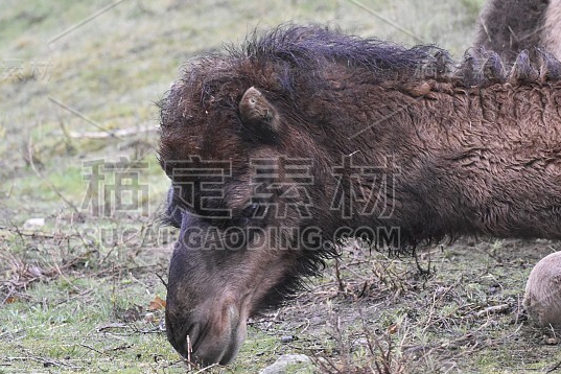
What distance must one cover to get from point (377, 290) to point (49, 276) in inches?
92.9

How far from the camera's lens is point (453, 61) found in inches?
191

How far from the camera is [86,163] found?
10.3 meters

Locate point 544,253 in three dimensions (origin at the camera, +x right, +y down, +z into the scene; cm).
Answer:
(166, 42, 665)

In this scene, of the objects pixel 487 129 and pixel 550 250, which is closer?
pixel 487 129

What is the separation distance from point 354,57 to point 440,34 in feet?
20.3

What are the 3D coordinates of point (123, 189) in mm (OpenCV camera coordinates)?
(-1409, 23, 9348)

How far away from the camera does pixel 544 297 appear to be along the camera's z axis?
204 inches

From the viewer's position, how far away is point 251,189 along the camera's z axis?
4.58m

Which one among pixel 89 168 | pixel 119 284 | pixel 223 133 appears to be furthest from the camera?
pixel 89 168

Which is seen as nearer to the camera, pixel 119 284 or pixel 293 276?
pixel 293 276

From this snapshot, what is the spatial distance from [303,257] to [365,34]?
7381 mm

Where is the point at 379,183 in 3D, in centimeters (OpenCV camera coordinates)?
(44, -2, 463)

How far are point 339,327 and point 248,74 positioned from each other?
4.58 feet

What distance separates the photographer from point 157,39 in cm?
1443

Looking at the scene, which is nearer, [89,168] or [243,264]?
[243,264]

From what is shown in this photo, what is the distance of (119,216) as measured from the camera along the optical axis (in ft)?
28.2

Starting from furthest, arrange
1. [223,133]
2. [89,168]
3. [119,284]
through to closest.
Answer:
[89,168] > [119,284] > [223,133]

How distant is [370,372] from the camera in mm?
4407

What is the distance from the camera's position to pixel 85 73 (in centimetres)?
1382

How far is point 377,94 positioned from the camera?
471 centimetres

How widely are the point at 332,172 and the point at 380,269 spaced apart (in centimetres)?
172

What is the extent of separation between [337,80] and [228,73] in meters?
0.49
